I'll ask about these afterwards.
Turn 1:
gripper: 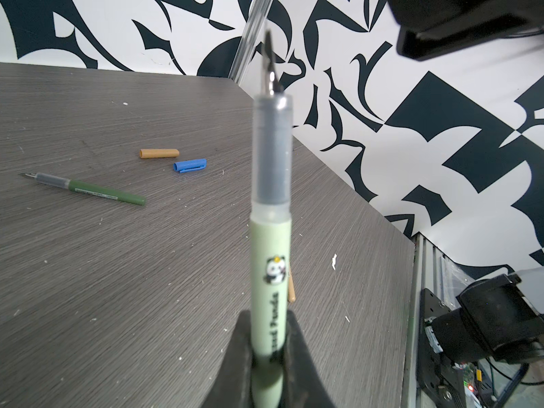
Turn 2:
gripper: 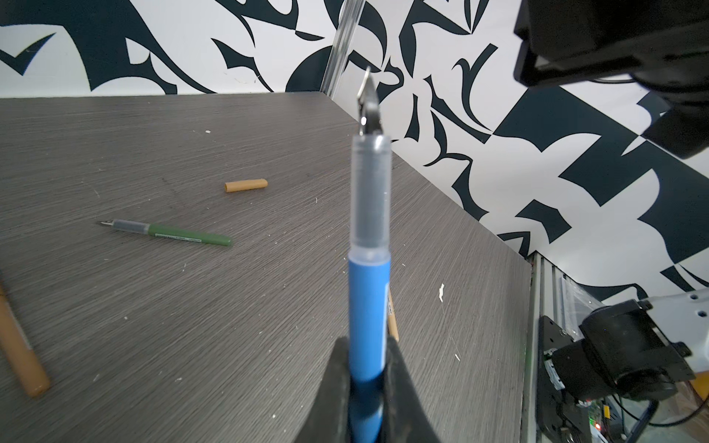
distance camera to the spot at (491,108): 57.2 cm
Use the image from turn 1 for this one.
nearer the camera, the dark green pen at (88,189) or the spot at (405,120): the dark green pen at (88,189)
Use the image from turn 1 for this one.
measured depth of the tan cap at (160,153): 35.2 cm
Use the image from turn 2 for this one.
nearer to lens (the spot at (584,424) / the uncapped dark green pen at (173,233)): the uncapped dark green pen at (173,233)
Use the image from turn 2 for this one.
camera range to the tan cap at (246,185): 36.0 cm
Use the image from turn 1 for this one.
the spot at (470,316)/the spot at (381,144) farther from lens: the spot at (381,144)
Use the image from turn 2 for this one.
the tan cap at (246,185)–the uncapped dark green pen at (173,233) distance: 11.3 cm
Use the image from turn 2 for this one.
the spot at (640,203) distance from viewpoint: 48.9 cm
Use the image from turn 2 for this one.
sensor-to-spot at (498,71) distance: 54.3 cm
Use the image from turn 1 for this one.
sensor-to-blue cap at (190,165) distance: 37.0 cm
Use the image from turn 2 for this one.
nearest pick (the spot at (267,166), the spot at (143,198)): the spot at (143,198)
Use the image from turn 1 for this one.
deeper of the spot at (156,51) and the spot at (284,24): the spot at (284,24)
